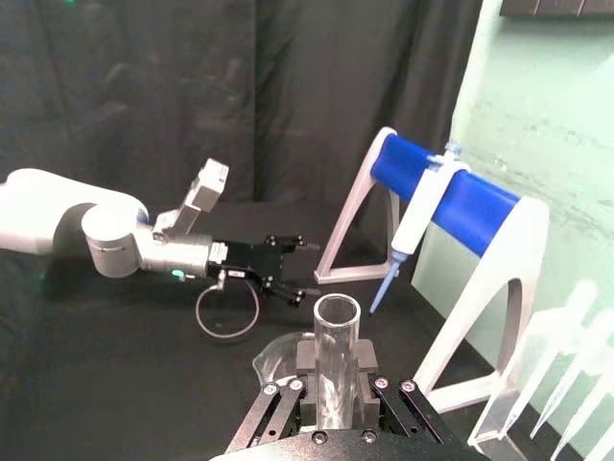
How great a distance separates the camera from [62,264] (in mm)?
626

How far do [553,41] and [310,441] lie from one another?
0.86 metres

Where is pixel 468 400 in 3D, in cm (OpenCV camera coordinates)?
(20.2, 21.1, 46.6)

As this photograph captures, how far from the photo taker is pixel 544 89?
72.4cm

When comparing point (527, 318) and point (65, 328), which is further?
point (65, 328)

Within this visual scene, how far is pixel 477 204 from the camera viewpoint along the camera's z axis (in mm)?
404

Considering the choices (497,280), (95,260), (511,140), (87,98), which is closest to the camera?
(497,280)

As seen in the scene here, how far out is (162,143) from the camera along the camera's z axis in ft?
2.67

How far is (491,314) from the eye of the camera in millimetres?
896

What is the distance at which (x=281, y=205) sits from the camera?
0.95m

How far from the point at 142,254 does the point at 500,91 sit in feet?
2.60

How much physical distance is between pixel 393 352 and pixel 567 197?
0.46 m

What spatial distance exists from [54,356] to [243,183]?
554 millimetres

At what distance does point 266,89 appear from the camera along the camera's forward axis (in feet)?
2.77

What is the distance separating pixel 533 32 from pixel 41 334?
3.228ft

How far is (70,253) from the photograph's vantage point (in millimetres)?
659

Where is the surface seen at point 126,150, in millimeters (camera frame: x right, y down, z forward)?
(-383, -172, 799)

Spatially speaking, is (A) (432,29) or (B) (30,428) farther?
(A) (432,29)

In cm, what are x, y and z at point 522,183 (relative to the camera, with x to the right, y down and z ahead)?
(45.3, -9.9, 78.6)

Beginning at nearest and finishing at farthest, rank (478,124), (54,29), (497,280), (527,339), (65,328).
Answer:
(527,339), (497,280), (65,328), (54,29), (478,124)

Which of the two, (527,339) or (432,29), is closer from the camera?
(527,339)

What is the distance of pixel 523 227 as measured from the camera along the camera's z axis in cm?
34.5

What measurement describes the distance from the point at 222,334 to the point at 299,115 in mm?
561
